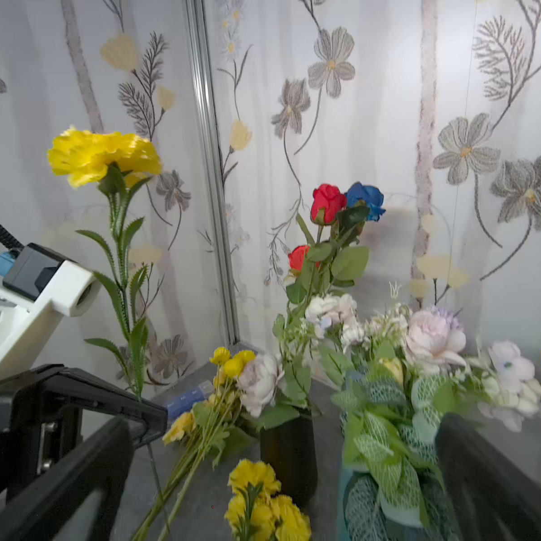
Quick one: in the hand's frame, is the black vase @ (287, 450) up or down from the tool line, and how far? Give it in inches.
Move the gripper 13.6 inches down.
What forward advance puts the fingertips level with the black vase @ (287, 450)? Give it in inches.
Looks like 8.9 inches.
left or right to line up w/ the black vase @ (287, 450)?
For the black vase @ (287, 450), it's right.
